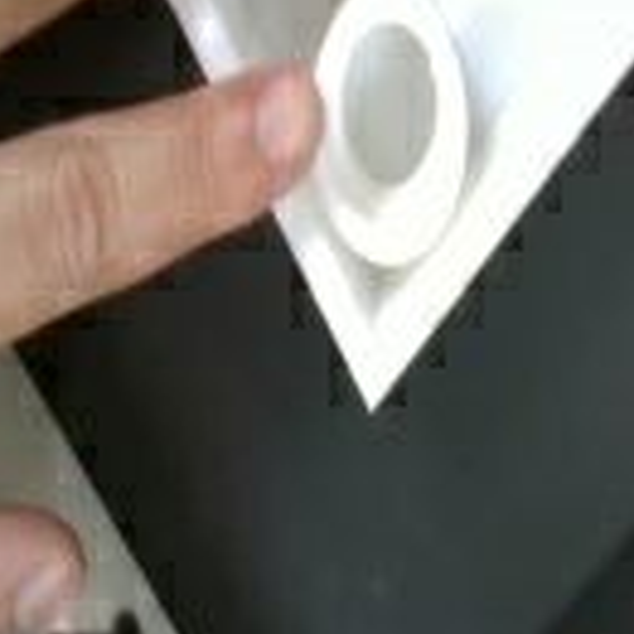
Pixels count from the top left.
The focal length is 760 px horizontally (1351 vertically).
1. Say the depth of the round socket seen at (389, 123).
17.7 cm
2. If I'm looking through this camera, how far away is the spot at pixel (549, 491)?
19.6 cm
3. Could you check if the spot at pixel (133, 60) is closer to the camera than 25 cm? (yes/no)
Yes
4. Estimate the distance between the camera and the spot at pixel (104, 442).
20.2 cm
